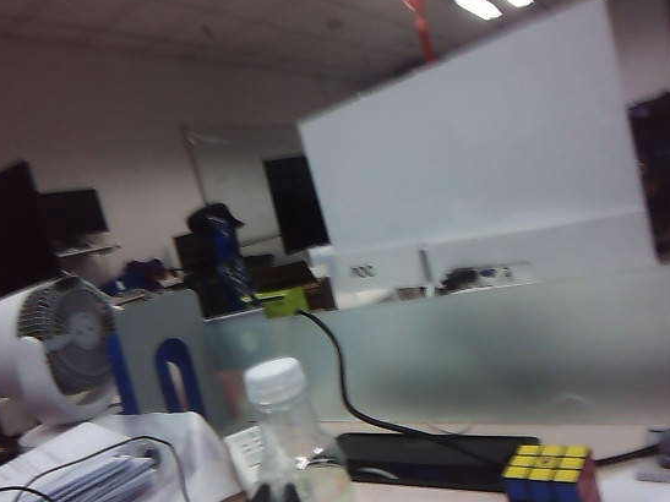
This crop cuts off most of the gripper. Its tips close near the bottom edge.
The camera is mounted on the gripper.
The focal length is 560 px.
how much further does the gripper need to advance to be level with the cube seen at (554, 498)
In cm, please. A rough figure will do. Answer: ~22 centimeters
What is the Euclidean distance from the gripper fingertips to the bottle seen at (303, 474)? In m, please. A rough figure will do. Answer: ~0.30 meters
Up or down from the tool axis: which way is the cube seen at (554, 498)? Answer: down
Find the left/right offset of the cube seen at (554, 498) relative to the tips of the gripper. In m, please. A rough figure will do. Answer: right by 0.18 meters
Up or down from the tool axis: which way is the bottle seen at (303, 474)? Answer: down
